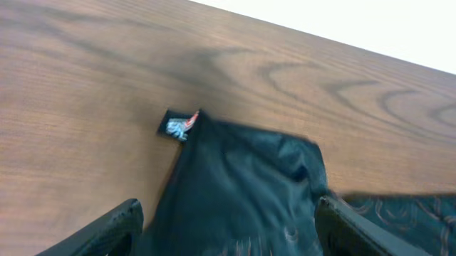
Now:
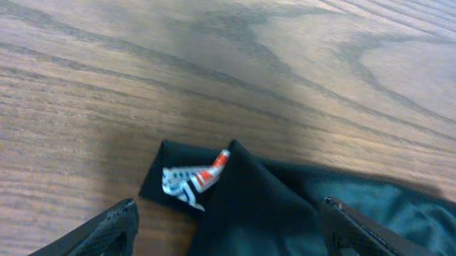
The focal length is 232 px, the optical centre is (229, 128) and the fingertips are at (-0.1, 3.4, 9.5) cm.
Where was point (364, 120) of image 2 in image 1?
[270, 105]
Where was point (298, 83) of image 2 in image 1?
[235, 86]
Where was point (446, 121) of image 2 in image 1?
[315, 107]
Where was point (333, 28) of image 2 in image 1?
[254, 59]
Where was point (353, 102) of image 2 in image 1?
[264, 96]
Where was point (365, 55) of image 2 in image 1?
[272, 73]
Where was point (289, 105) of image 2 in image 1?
[230, 96]
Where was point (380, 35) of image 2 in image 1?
[280, 63]
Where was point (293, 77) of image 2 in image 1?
[232, 83]
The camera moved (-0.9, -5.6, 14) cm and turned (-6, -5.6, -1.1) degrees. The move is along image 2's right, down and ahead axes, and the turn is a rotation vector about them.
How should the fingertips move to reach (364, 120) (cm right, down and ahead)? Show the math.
In image 1: (270, 105)
Lens distortion: small
Corrected for the turn = (270, 105) rotated by (6, 5.6, 1.1) degrees = (295, 80)
Disparity in x = 295 − 364 = -69 px
Pixels from centre = 295 − 229 = 66 px
Depth = (focal length × move right − pixels from centre × move ahead) ÷ disparity = (232 × (-0.9) − 66 × 14) ÷ (-69) = (-208.8 − 924) ÷ (-69) = -1132.8 ÷ (-69) = 16.4 cm
Right of the camera = (x − centre x) × depth ÷ focal length = (364 − 229) × 16.4 ÷ 232 = 9.5 cm
Down from the camera = (y − centre y) × depth ÷ focal length = (120 − 128) × 16.4 ÷ 232 = -0.6 cm
From the fingertips = (right, down, depth) − fingertips = (9.5, -0.6, 16.4) − (-0.1, 3.4, 9.5) = (9.6, -4.0, 6.9) cm
If I closed now, would that point be between the fingertips? no
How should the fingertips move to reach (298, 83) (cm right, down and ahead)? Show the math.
In image 1: (235, 86)
Lens distortion: small
Corrected for the turn = (235, 86) rotated by (6, 5.6, 1.1) degrees = (259, 60)
Disparity in x = 259 − 298 = -39 px
Pixels from centre = 259 − 229 = 30 px
Depth = (focal length × move right − pixels from centre × move ahead) ÷ disparity = (232 × (-0.9) − 30 × 14) ÷ (-39) = (-208.8 − 420) ÷ (-39) = -628.8 ÷ (-39) = 16.1 cm
Right of the camera = (x − centre x) × depth ÷ focal length = (298 − 229) × 16.1 ÷ 232 = 4.8 cm
Down from the camera = (y − centre y) × depth ÷ focal length = (83 − 128) × 16.1 ÷ 232 = -3.1 cm
From the fingertips = (right, down, depth) − fingertips = (4.8, -3.1, 16.1) − (-0.1, 3.4, 9.5) = (4.9, -6.5, 6.6) cm
If I closed now, would that point be between the fingertips? no
